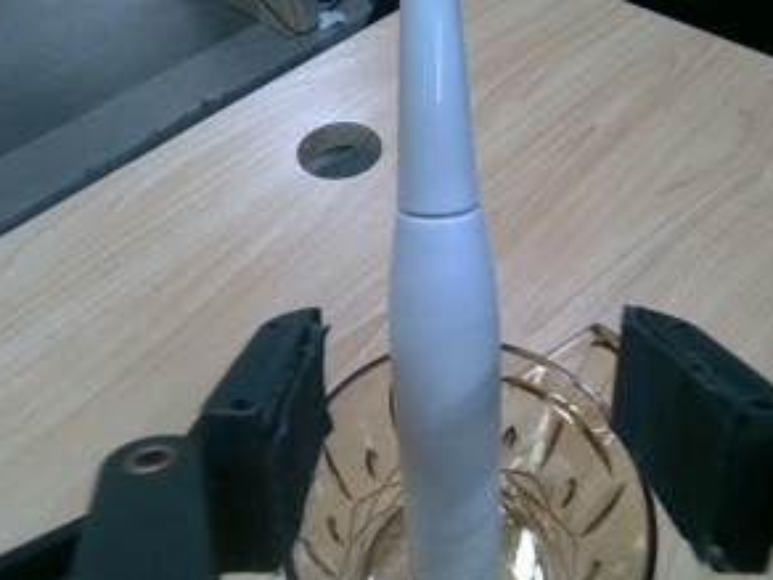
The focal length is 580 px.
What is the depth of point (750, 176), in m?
0.306
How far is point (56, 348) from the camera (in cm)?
26.1
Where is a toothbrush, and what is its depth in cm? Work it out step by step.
Pixel: (443, 276)
Edge pixels: (390, 317), (496, 317)
Size in the image = 496 − 390 = 106 px
True size ≈ 1.9 cm
Depth = focal length × true size ÷ size in the image = 580 × 1.9 ÷ 106 = 10.4 cm
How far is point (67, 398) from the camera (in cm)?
24.6
